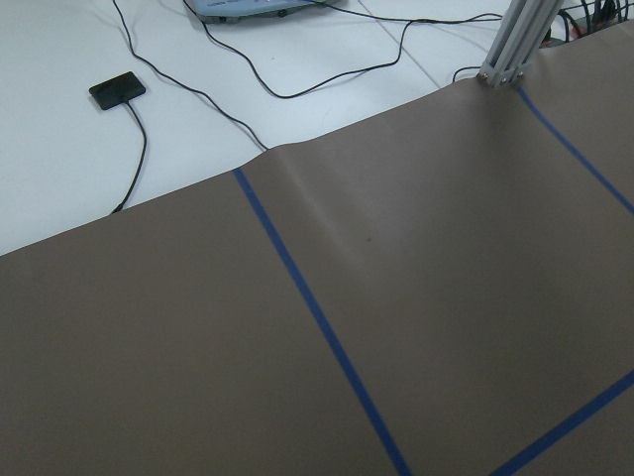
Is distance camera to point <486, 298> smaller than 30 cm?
No.
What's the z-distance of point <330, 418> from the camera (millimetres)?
406 mm.
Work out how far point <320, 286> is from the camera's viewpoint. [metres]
0.469 m, roughly.
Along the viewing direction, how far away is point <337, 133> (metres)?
I'd estimate 0.570 m.
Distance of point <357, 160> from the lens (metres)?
The depth is 0.552 m.
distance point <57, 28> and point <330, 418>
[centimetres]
Around 80.8 cm, point to point.
